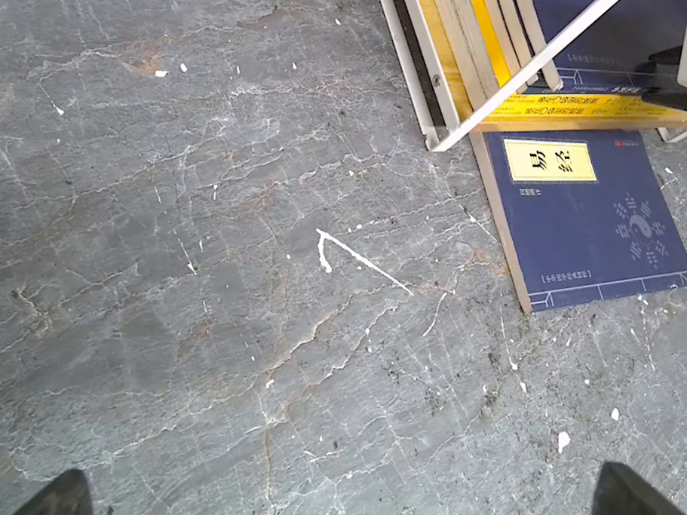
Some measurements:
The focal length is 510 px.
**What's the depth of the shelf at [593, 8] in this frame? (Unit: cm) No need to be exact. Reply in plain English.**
The shelf at [593, 8] lies at roughly 24 centimetres from the camera.

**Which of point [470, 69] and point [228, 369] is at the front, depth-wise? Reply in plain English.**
Comparing point [470, 69] with point [228, 369], the nearer to the camera is point [228, 369].

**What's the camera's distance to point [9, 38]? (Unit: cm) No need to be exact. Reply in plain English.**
The range from the camera to point [9, 38] is 26 centimetres.

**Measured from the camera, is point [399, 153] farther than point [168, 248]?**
Yep

